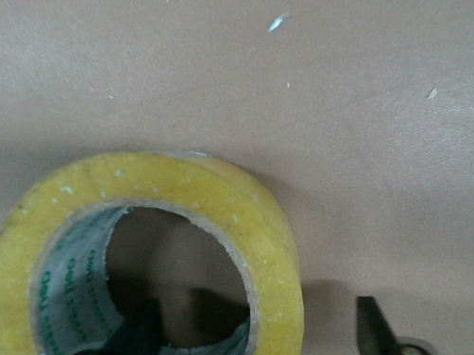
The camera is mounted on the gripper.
Do you need to move left to be aligned with the grey core @ [77, 290]?
yes
I'd like the distance from the camera to the grey core @ [77, 290].
about 14.2 cm
